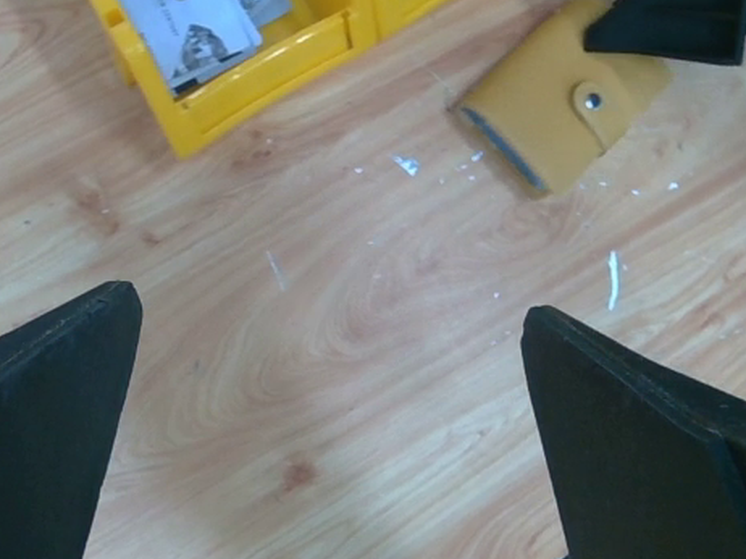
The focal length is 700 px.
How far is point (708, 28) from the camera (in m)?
0.347
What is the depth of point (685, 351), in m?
0.402
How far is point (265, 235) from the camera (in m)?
0.366
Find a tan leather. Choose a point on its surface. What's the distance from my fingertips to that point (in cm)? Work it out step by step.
Where the fingertips would meet: pixel (317, 309), depth: about 14.9 cm
Tan leather: pixel (557, 102), depth: about 38.1 cm
Ahead = object depth - fingertip depth = 38.1 - 14.9 = 23.2 cm
Right of the fingertips: about 13.1 cm
Down from the fingertips: about -8.4 cm
Straight-line distance = sqrt(ahead^2 + right^2 + down^2) = sqrt(23.2^2 + 13.1^2 + (-8.4)^2) = 27.9 cm
